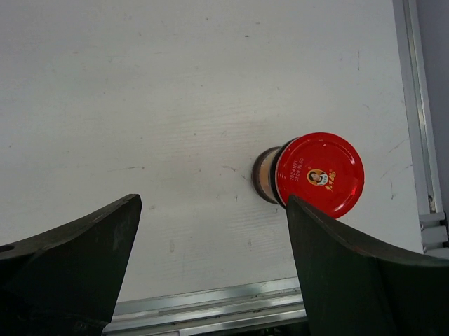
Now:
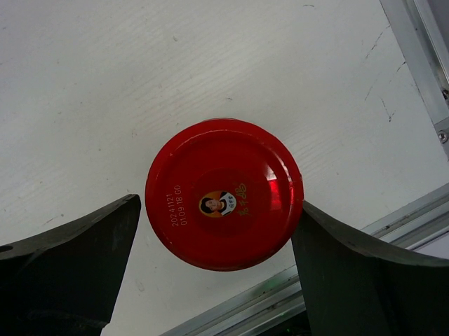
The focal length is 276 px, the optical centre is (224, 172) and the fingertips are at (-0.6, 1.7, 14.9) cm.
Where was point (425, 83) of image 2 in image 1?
[419, 185]
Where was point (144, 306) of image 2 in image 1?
[166, 265]
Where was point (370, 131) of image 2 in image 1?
[377, 200]
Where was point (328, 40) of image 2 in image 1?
[370, 131]
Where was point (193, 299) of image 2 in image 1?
[205, 275]
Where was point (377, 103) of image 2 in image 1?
[387, 183]
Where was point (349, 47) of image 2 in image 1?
[381, 141]
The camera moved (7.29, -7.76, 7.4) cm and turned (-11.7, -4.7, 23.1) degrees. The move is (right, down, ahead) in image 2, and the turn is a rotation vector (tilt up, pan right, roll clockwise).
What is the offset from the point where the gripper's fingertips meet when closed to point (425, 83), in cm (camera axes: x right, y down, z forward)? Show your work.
Match in image 1: (419, 185)
Lens distortion: small
With the camera's turn undone = (419, 185) rotated by (11.7, 4.7, -23.1) degrees = (440, 37)
Shift in y = 37 − 83 = -46 px
Pixels from centre = 37 − 172 = -135 px
Depth = (focal length × move down − pixels from centre × move ahead) / shift = (276 × (-7.76) − (-135) × 7.4) / (-46) = (-2141.76 − (-999)) / (-46) = -1142.76 / (-46) = 24.8 cm
Right of the camera ≈ 18.3 cm
Down from the camera ≈ -8.1 cm
Offset = (right, down, depth) − fingertips = (18.3, -8.1, 24.8) − (-0.6, 1.7, 14.9) = (18.9, -9.8, 9.9) cm
Between the fingers? no
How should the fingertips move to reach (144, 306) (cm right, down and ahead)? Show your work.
Match in image 1: (166, 265)
Lens distortion: small
With the camera's turn undone = (166, 265) rotated by (11.7, 4.7, -23.1) degrees = (219, 216)
Shift in y = 216 − 306 = -90 px
Pixels from centre = 216 − 172 = 44 px
Depth = (focal length × move down − pixels from centre × move ahead) / shift = (276 × (-7.76) − 44 × 7.4) / (-90) = (-2141.76 − 325.6) / (-90) = -2467.36 / (-90) = 27.4 cm
Right of the camera ≈ -8.1 cm
Down from the camera ≈ 13.6 cm
Offset = (right, down, depth) − fingertips = (-8.1, 13.6, 27.4) − (-0.6, 1.7, 14.9) = (-7.5, 11.9, 12.5) cm
Between the fingers? no
